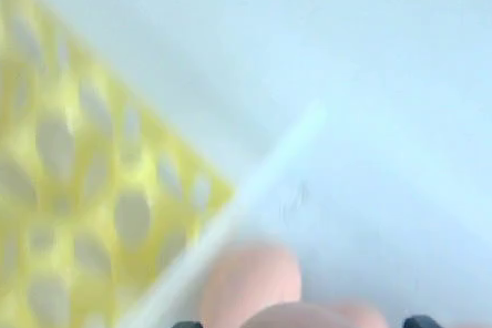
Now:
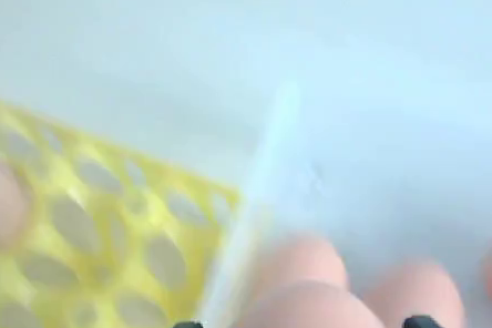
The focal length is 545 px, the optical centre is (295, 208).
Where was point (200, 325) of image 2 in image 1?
on the gripper
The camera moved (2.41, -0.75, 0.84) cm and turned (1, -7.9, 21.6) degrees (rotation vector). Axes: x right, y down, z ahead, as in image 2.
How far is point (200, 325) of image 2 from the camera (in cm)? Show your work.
Same point in image 1: it moves with the camera, so can't triangulate
Estimated depth ≈ 11.5 cm
